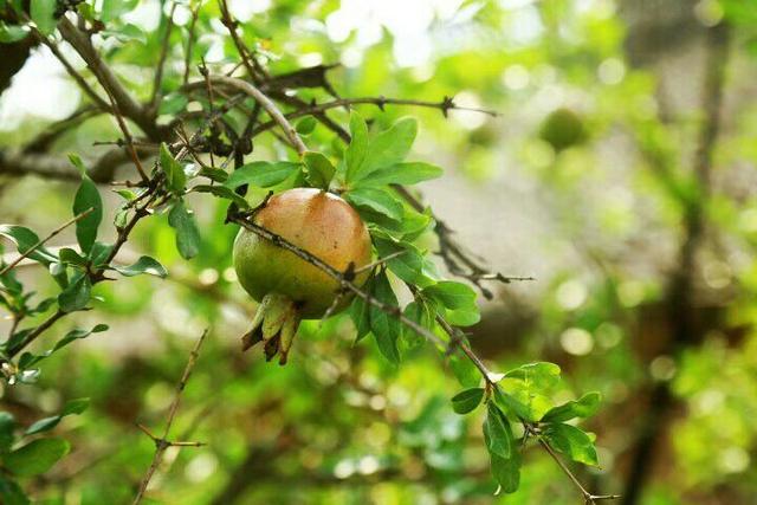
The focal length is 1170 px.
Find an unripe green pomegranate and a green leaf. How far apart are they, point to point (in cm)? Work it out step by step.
Unripe green pomegranate: at (291, 271), depth: about 58.3 cm
Green leaf: at (385, 319), depth: about 61.4 cm
Gap in the image plane: about 5.4 cm
Depth gap = 61.4 - 58.3 = 3.1 cm
Straight-line distance = sqrt(gap in the image plane^2 + depth gap^2) = sqrt(5.4^2 + 3.1^2) = 6.2 cm
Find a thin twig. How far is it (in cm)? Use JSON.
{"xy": [374, 102], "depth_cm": 72.2}
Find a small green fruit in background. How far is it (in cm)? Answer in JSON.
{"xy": [563, 129], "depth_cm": 146.3}
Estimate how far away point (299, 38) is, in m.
0.91
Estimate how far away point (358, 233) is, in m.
0.60
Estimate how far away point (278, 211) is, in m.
0.59
